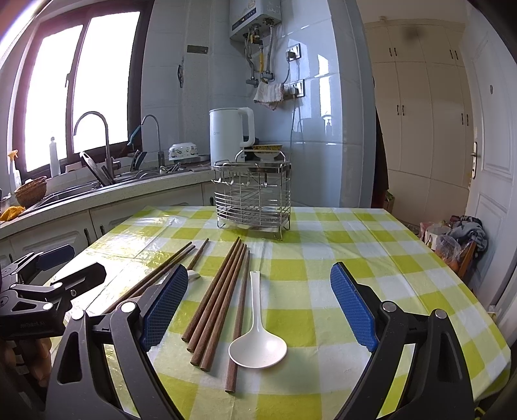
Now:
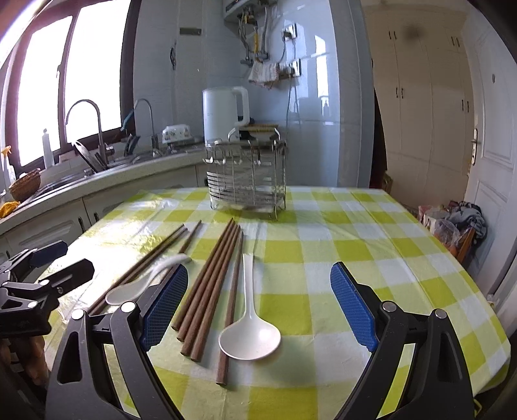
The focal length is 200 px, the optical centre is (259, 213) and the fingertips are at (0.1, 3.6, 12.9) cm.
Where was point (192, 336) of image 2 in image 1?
[201, 347]
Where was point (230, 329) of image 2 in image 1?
[239, 340]
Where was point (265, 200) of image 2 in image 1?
[271, 220]
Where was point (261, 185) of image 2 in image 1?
[267, 206]
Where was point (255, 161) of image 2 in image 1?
[262, 182]
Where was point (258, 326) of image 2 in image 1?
[264, 338]
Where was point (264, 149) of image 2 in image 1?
[270, 171]
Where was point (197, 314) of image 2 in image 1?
[206, 327]
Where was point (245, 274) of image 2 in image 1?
[252, 291]
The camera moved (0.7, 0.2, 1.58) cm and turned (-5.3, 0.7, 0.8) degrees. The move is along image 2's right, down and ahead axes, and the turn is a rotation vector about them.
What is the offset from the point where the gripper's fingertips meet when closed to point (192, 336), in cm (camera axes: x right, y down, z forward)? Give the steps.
In image 1: (201, 347)
Lens distortion: too large to triangulate
Estimated depth: about 16.6 cm
Right of the camera: about -6.8 cm
Down from the camera: about 12.4 cm
From the fingertips = (right, down, depth) - fingertips = (-6.8, 12.4, 16.6) - (0.1, 3.6, 12.9) = (-6.9, 8.8, 3.7) cm
Would the fingertips close on that exact spot? no
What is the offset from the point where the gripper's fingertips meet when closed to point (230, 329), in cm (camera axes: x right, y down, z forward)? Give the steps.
In image 1: (239, 340)
Lens distortion: too large to triangulate
Estimated depth: about 16.9 cm
Right of the camera: about -2.8 cm
Down from the camera: about 11.2 cm
From the fingertips = (right, down, depth) - fingertips = (-2.8, 11.2, 16.9) - (0.1, 3.6, 12.9) = (-2.9, 7.6, 4.0) cm
Would the fingertips close on that exact spot? no
